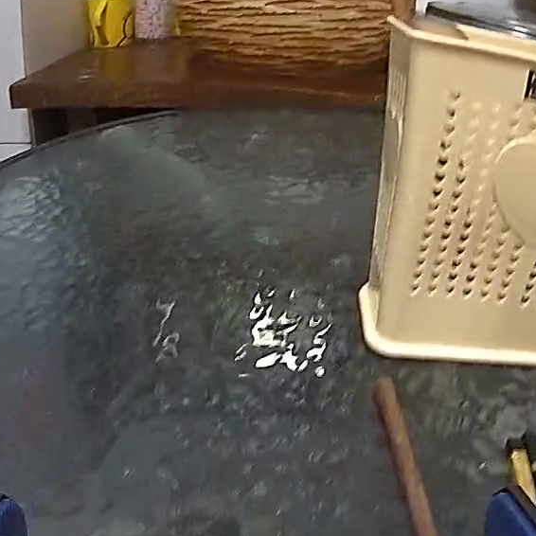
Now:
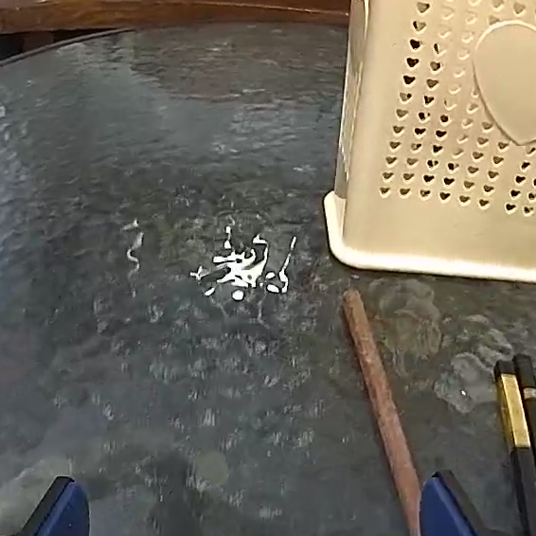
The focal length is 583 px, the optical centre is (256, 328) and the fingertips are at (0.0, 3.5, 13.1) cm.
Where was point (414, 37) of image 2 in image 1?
[441, 156]
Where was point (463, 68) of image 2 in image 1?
[483, 181]
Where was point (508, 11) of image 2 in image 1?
[523, 129]
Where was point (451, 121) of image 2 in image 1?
[473, 227]
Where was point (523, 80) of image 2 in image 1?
[535, 191]
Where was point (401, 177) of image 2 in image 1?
[428, 277]
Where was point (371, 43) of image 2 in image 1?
[404, 160]
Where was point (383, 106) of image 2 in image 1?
[413, 216]
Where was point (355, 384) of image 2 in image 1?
[386, 460]
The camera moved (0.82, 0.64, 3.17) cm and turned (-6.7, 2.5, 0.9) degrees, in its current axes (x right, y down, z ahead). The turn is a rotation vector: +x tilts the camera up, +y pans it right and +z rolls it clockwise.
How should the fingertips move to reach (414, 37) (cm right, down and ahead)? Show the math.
Same point in image 1: (441, 156)
Lens distortion: too large to triangulate
Depth: about 18.3 cm
Right of the camera: about 5.6 cm
Down from the camera: about -10.3 cm
From the fingertips = (right, down, depth) - fingertips = (5.6, -10.3, 18.3) - (0.0, 3.5, 13.1) = (5.6, -13.8, 5.2) cm
Between the fingers? no
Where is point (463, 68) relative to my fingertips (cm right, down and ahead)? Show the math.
Same point in image 1: (483, 181)
Lens distortion: too large to triangulate
Depth: about 19.0 cm
Right of the camera: about 7.6 cm
Down from the camera: about -9.6 cm
From the fingertips = (right, down, depth) - fingertips = (7.6, -9.6, 19.0) - (0.0, 3.5, 13.1) = (7.6, -13.1, 5.9) cm
Between the fingers? no
